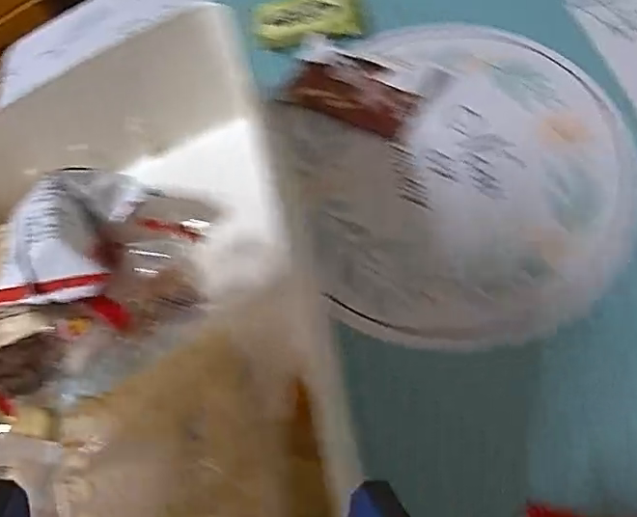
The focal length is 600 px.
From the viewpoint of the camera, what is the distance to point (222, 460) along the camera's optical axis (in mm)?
175

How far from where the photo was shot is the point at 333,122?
32.7cm

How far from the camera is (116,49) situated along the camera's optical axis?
11.06 inches

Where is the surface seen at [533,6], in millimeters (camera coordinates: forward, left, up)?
(328, -139, 157)

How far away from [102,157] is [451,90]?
20.8 centimetres

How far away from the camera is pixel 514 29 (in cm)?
32.3

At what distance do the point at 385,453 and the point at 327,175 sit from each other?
0.147 meters

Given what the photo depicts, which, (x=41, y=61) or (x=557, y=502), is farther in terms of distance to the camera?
(x=41, y=61)

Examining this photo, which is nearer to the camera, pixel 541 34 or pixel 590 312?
pixel 590 312

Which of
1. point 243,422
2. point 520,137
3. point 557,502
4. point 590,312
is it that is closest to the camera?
point 243,422

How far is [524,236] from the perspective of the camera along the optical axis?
26.6 centimetres

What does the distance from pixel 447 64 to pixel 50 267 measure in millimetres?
244

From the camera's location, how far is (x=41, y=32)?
0.485m

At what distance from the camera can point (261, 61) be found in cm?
36.8

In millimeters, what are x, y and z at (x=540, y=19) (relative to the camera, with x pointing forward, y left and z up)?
(322, -140, 145)

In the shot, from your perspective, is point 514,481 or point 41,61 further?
point 41,61

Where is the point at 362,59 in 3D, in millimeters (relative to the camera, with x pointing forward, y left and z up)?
(341, -30, 119)

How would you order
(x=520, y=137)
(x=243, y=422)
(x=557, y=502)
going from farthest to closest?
(x=520, y=137) > (x=557, y=502) > (x=243, y=422)

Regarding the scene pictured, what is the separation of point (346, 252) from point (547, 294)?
9.8 cm

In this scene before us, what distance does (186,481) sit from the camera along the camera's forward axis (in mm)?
172

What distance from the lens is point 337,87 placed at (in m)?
0.330

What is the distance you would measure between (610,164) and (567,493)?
0.514 feet

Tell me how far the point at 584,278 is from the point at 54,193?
260 millimetres
